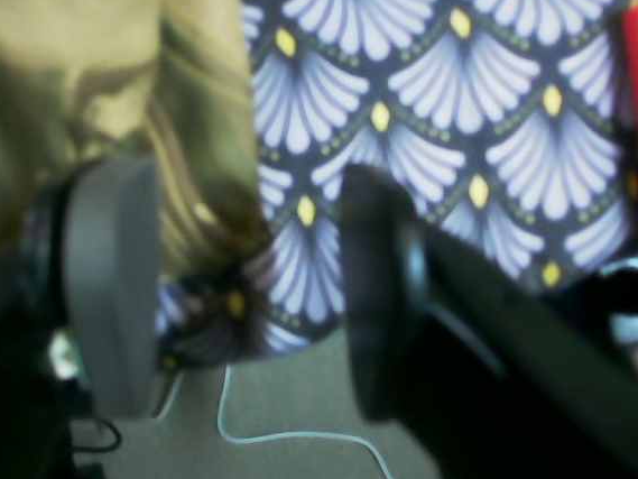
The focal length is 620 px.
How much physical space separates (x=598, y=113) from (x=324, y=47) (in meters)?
0.061

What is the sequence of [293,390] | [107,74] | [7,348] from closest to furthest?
[7,348], [107,74], [293,390]

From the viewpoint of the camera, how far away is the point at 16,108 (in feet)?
0.395

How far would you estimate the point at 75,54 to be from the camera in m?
0.118

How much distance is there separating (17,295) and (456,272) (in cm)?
5.9

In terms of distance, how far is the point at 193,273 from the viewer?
133 millimetres

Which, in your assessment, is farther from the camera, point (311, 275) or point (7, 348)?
point (311, 275)

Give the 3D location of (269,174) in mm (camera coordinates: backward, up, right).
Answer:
(-137, 14, -11)

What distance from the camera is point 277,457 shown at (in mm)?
794

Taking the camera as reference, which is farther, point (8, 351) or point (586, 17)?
point (586, 17)

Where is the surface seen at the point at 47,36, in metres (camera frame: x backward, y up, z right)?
(-0.117, 0.040, -0.054)

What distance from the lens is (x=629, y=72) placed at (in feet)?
0.465

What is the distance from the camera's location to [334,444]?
0.798 meters

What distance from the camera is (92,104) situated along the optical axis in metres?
0.120

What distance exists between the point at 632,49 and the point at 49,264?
12.7 centimetres

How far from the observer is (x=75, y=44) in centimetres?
11.8

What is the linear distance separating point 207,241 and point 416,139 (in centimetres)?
5.1

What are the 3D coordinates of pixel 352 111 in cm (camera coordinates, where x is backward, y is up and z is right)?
(-13.8, 2.8, 0.7)

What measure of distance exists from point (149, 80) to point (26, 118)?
0.027 metres

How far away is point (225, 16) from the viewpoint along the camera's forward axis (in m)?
0.128

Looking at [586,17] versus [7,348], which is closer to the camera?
[7,348]

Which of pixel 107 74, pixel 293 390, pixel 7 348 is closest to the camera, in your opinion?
pixel 7 348

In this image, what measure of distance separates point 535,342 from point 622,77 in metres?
0.091
